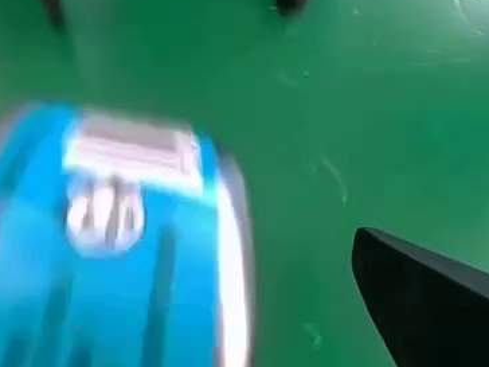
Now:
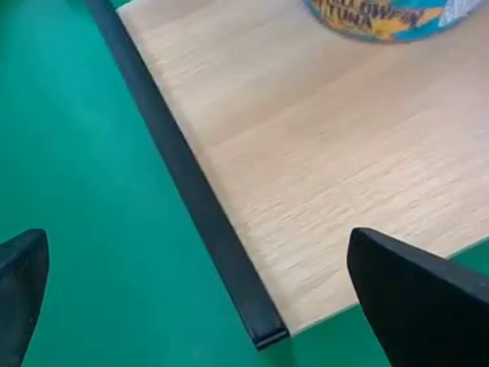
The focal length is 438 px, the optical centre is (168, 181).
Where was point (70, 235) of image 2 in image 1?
out of view
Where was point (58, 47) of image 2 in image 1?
out of view
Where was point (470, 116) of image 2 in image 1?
out of view
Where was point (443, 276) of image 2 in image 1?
on the gripper
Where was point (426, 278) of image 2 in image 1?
on the gripper
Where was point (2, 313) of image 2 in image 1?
on the gripper
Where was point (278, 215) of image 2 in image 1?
out of view
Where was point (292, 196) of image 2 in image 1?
out of view
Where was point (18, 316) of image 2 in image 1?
on the gripper
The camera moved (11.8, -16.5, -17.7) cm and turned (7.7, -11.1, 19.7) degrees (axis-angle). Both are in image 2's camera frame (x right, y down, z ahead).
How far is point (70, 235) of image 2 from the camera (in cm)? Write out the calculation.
In image 1: out of view, so can't triangulate
Depth by eye: about 36.9 cm
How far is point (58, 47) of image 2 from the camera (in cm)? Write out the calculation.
In image 1: out of view, so can't triangulate
Depth by eye: about 46.7 cm
